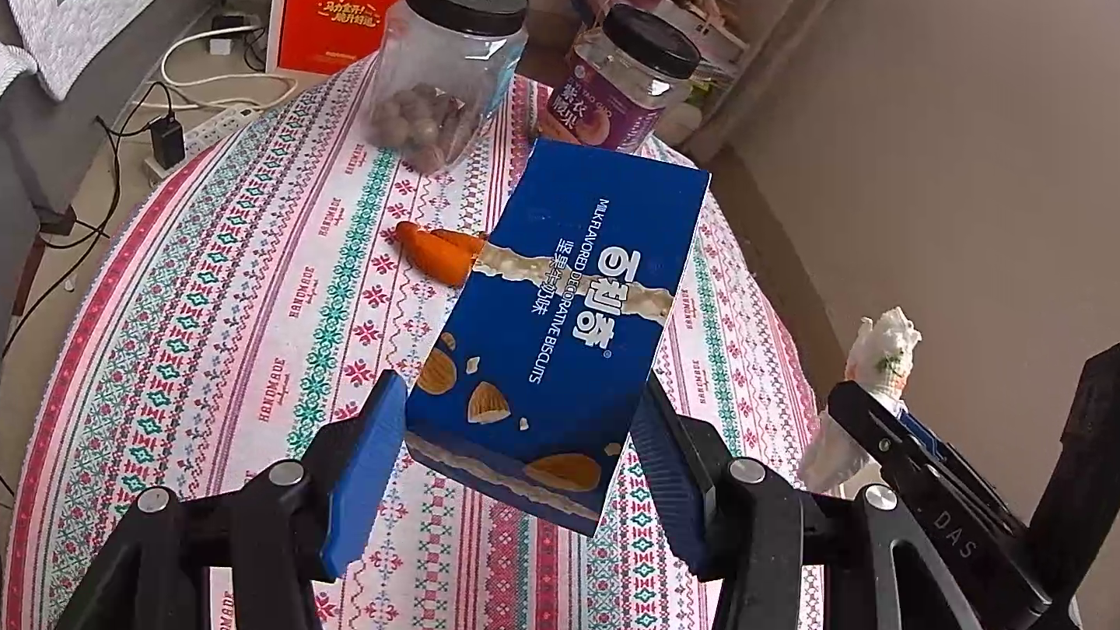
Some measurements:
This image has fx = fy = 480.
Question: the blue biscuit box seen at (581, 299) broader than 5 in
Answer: no

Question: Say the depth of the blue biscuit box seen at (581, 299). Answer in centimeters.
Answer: The camera is 12 cm from the blue biscuit box seen at (581, 299).

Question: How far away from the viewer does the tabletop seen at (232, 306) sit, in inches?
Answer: It's about 10 in away.

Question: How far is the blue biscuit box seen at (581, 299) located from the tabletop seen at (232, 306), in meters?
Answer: Close to 0.25 m.

